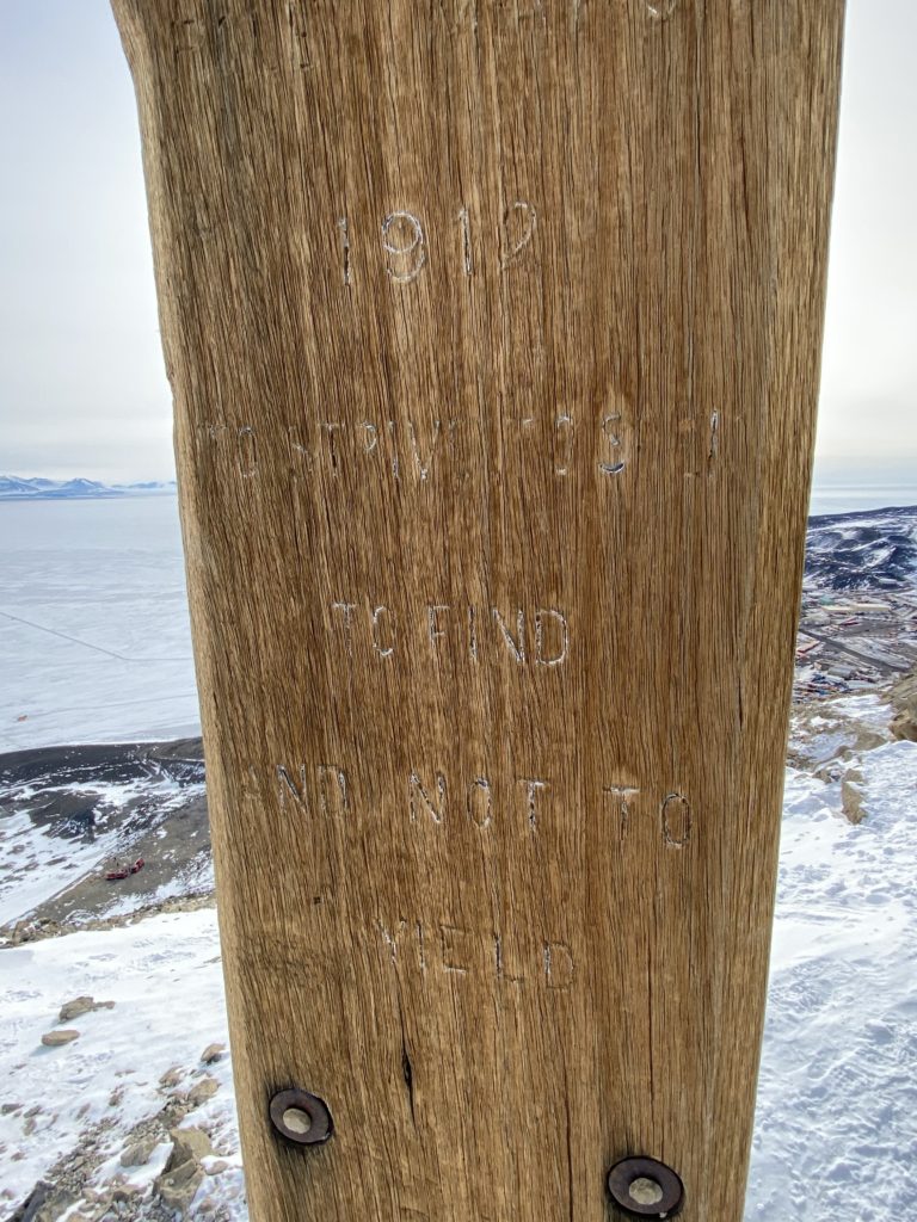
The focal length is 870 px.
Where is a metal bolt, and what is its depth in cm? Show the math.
Location: (646, 1187)
Edge pixels: (608, 1174), (682, 1202)
Span in the image = √((682 − 608)² + (1202 − 1174)²) = 79 px
Actual span ≈ 3.7 cm
Distance = focal length × actual span / span in the image = 870 × 3.7 / 79 = 40.7 cm
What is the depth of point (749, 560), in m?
0.356
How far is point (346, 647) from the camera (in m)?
0.395
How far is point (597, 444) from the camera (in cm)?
35.1
